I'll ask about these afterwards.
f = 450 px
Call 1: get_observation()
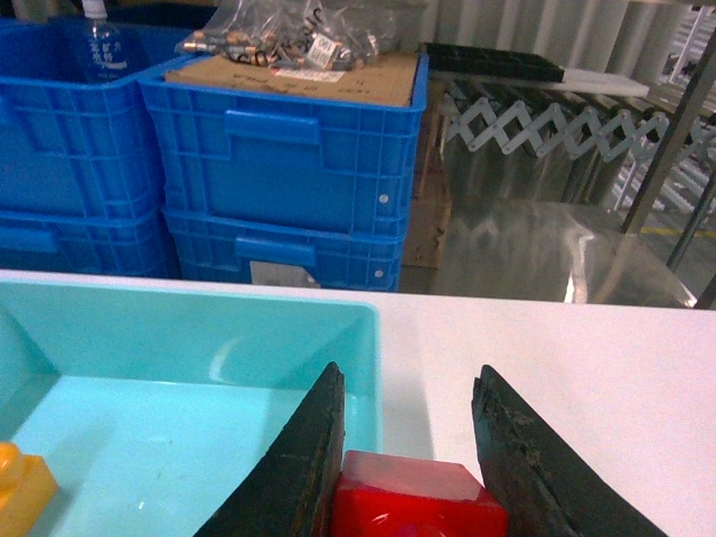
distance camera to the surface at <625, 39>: 179.9 cm
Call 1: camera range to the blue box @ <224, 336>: 37.1 cm
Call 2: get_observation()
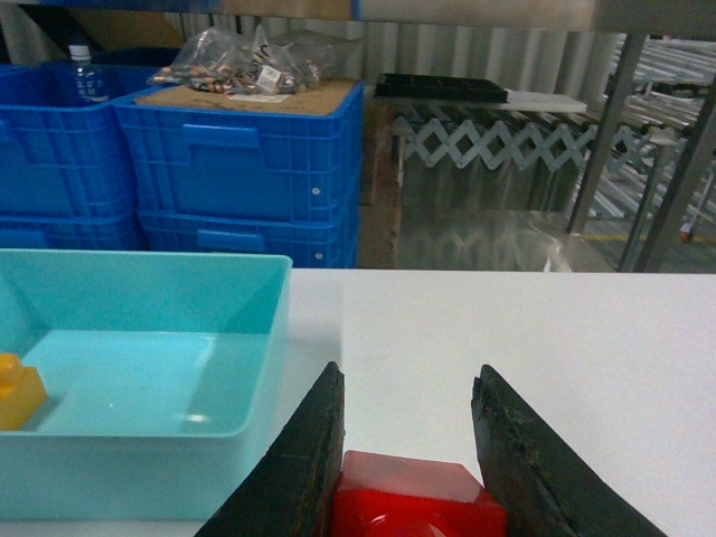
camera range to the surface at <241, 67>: 79.3 cm
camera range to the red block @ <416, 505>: 7.4 cm
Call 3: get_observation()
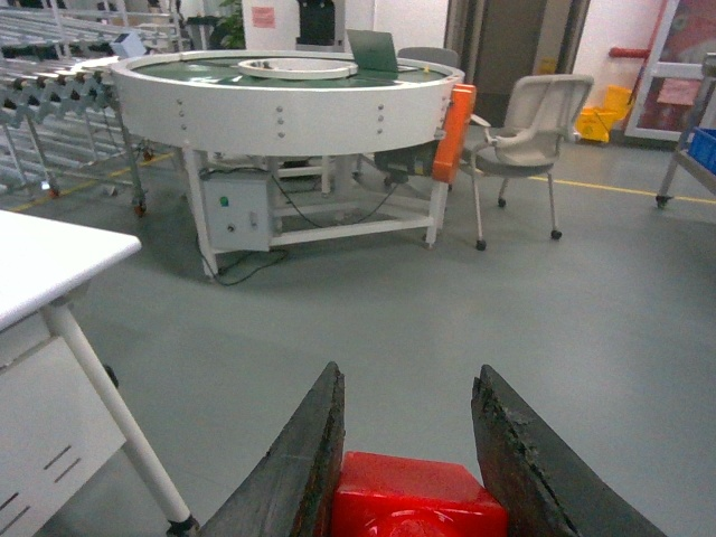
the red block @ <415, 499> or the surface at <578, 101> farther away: The surface at <578, 101>
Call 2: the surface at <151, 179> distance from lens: 66.5 cm
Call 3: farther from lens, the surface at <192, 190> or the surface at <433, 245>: The surface at <433, 245>
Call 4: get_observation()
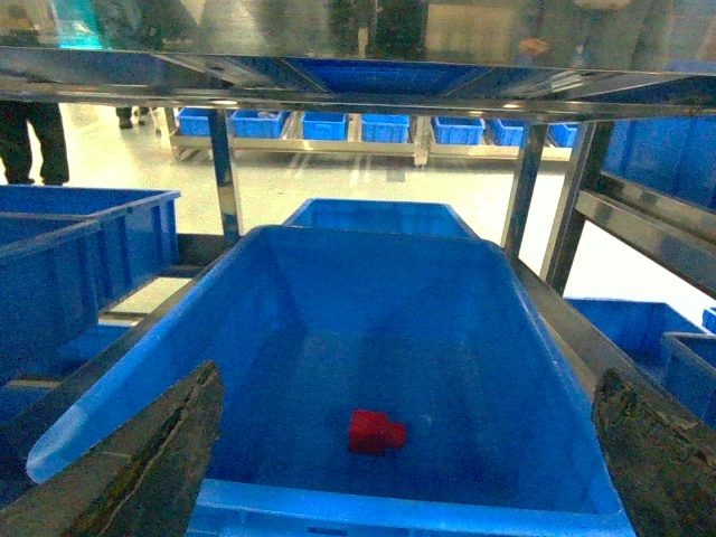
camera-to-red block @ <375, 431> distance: 45.9 cm
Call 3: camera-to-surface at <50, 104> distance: 203.5 cm
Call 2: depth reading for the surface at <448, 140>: 151.6 cm
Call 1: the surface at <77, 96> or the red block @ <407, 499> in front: The red block @ <407, 499>
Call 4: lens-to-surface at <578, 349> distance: 66.7 cm
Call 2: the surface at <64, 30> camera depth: 130.8 cm
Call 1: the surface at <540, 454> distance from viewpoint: 7.2 cm
